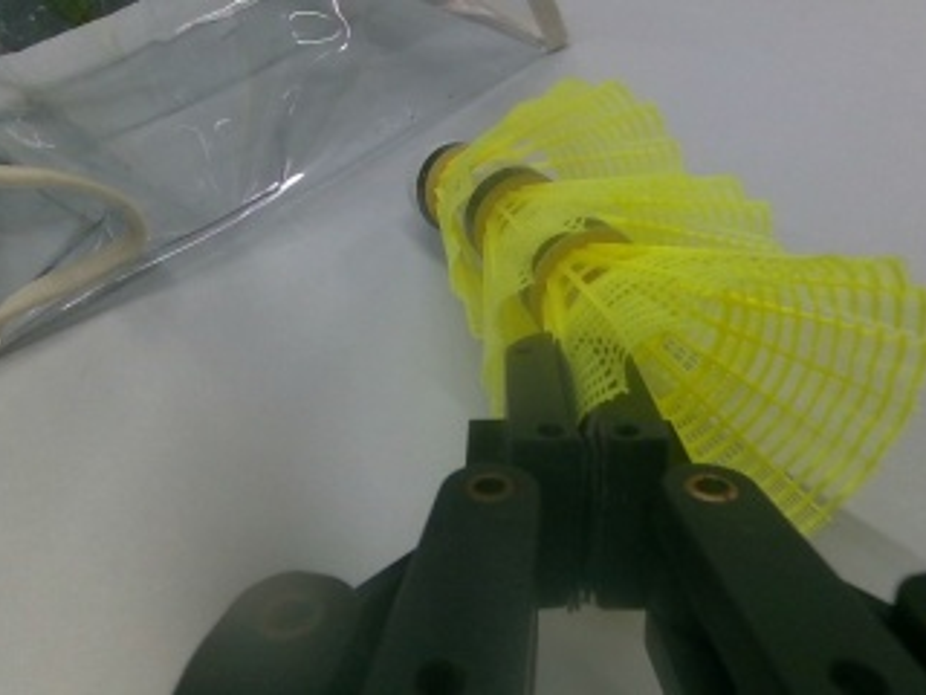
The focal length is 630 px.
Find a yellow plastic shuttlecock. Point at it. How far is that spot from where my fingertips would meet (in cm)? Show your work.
Where the fingertips would meet: pixel (555, 383), depth ≈ 11.2 cm
Yellow plastic shuttlecock: pixel (632, 264), depth ≈ 11.1 cm
Forward = object depth − fingertip depth = 11.1 − 11.2 = -0.1 cm
Right of the fingertips ≈ 1.3 cm
Down from the fingertips ≈ -2.1 cm
Distance = √(forward² + right² + down²) = √((-0.1)² + 1.3² + (-2.1)²) = 2.5 cm
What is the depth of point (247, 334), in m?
0.187
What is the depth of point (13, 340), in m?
0.199
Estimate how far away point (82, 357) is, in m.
0.192
